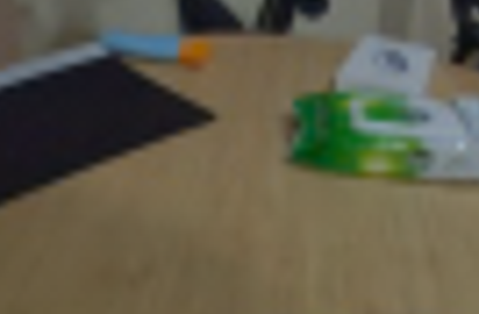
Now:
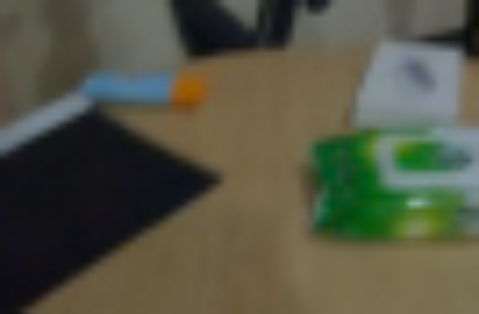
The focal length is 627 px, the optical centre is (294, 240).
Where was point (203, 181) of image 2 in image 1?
[200, 117]
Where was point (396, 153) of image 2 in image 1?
[366, 108]
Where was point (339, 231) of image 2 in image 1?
[312, 161]
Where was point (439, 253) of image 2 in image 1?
[395, 188]
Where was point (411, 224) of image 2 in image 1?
[373, 162]
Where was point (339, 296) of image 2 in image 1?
[306, 206]
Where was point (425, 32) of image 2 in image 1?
hidden
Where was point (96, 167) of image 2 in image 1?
[109, 97]
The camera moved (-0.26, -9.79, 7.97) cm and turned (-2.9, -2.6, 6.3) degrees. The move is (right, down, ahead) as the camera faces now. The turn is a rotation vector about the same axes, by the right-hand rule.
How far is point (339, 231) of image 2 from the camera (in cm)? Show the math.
Match in image 1: (312, 161)
Lens distortion: small
With the camera's turn undone = (312, 161) rotated by (2.9, 2.6, -6.3) degrees = (330, 125)
Shift in y = 125 − 231 = -106 px
Pixels from centre = 125 − 240 = -115 px
Depth = (focal length × move down − pixels from centre × move ahead) / shift = (627 × (-9.79) − (-115) × 7.97) / (-106) = (-6138.33 − (-916.55)) / (-106) = -5221.78 / (-106) = 49.3 cm
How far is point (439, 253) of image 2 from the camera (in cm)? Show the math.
Match in image 1: (395, 188)
Lens distortion: small
With the camera's turn undone = (395, 188) rotated by (2.9, 2.6, -6.3) degrees = (417, 143)
Shift in y = 143 − 253 = -110 px
Pixels from centre = 143 − 240 = -97 px
Depth = (focal length × move down − pixels from centre × move ahead) / shift = (627 × (-9.79) − (-97) × 7.97) / (-110) = (-6138.33 − (-773.09)) / (-110) = -5365.24 / (-110) = 48.8 cm
